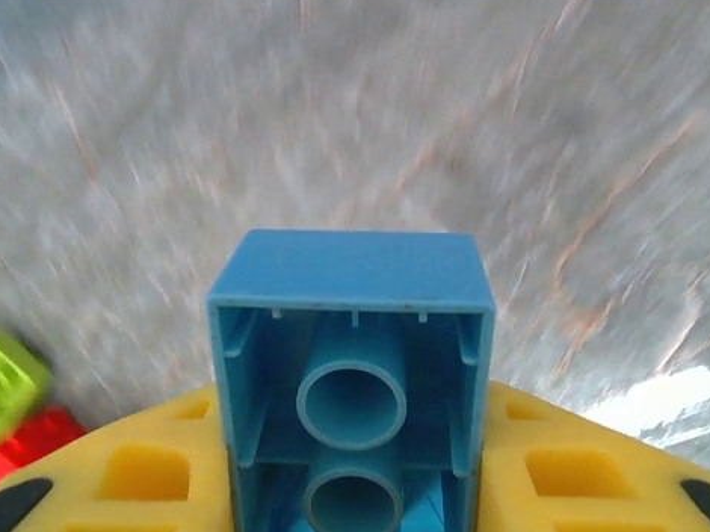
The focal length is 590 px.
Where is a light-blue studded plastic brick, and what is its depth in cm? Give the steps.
Pixel: (351, 336)
Opposite edges: (221, 395), (485, 395)
Size in pixels = 485 - 221 = 264 px
Actual size ≈ 3.0 cm
Distance from the camera = focal length · actual size / size in pixels = 590 · 3.0 / 264 = 6.7 cm
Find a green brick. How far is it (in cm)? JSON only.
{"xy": [2, 381], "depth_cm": 23.9}
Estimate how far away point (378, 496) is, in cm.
8.2
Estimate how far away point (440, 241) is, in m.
0.08
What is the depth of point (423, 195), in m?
0.19
